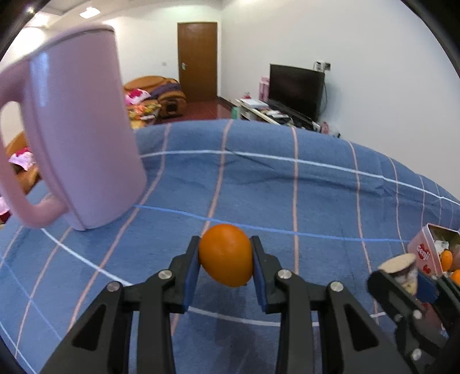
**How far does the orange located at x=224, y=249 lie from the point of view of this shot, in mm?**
about 96 mm

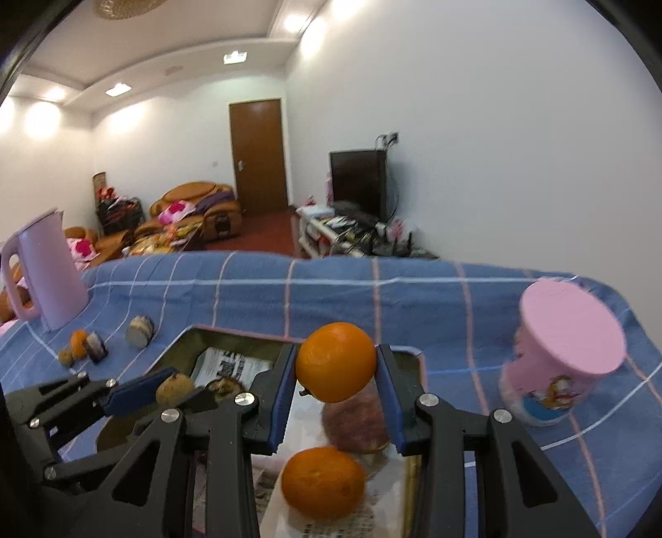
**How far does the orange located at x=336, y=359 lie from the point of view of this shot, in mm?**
about 106 mm

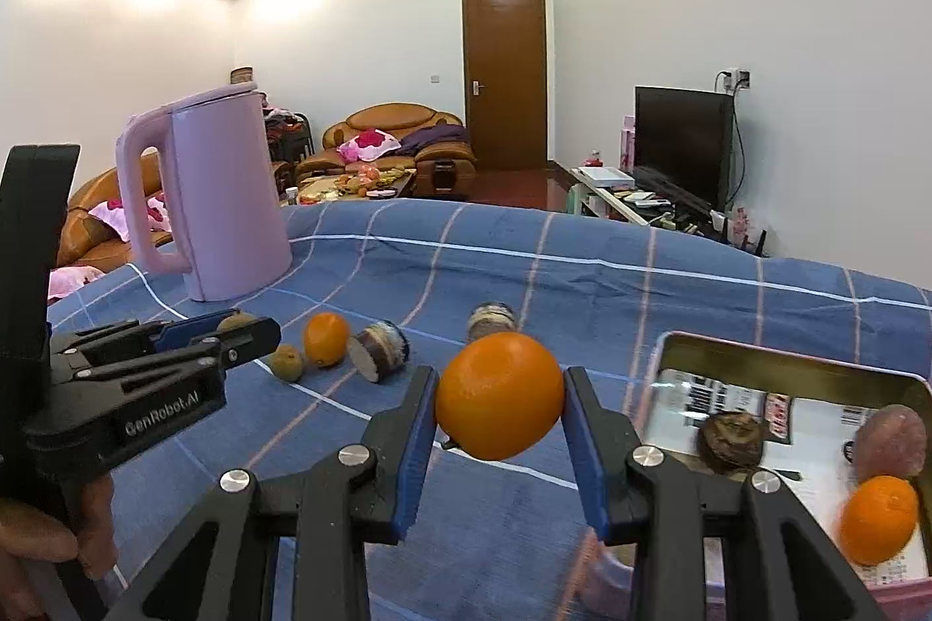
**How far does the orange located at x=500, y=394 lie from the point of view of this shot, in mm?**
about 106 mm

